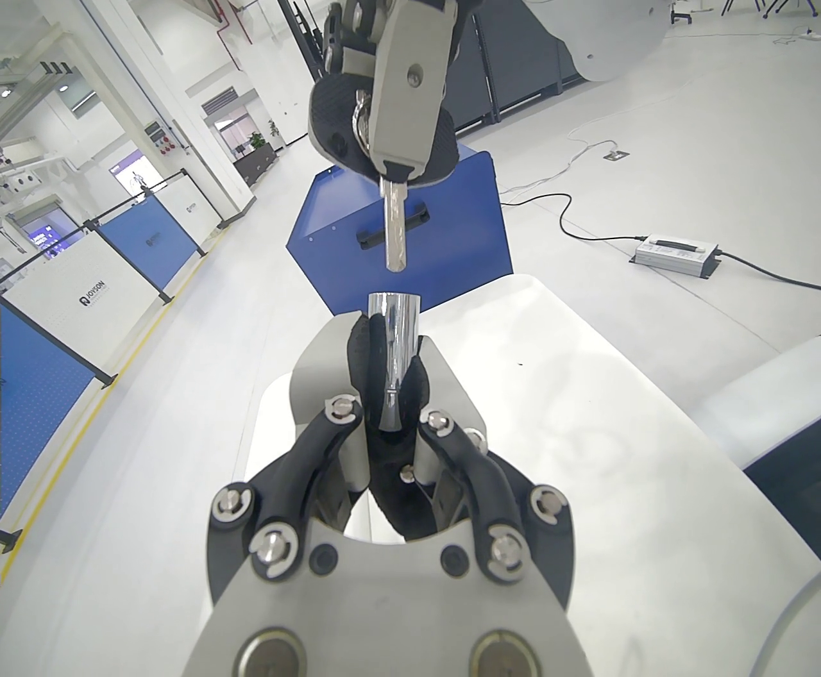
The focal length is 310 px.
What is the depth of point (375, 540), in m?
0.359
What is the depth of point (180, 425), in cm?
182.8
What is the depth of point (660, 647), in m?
0.207
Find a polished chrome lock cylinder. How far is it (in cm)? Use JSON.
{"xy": [391, 347], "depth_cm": 10.9}
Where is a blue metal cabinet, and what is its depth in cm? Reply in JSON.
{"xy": [333, 221], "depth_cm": 62.3}
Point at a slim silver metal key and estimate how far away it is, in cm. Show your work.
Pixel: (395, 225)
Edges: (393, 183), (393, 272)
Size in pixels = 272 - 183 = 89 px
Real size: about 3.2 cm
Depth = focal length * real size / size in pixels = 310 * 3.2 / 89 = 11.1 cm
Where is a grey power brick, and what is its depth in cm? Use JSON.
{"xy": [677, 252], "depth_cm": 115.9}
